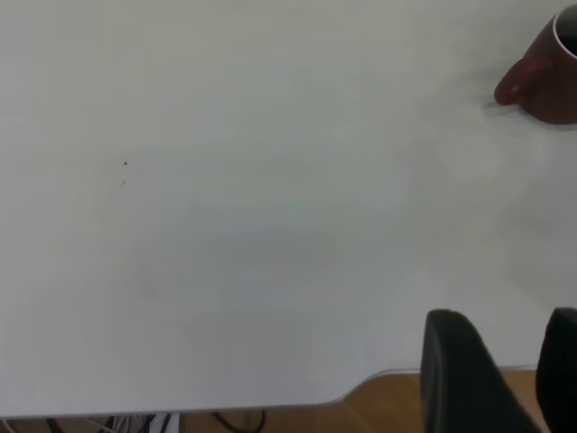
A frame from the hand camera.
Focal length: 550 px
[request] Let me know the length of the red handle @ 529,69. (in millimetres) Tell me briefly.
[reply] From one end to the other, the red handle @ 529,69 is roughly 57 millimetres.
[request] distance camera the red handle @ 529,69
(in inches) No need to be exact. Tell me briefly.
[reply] Measured from the camera, the red handle @ 529,69 is 20 inches away.
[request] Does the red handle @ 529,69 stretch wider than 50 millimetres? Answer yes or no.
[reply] no
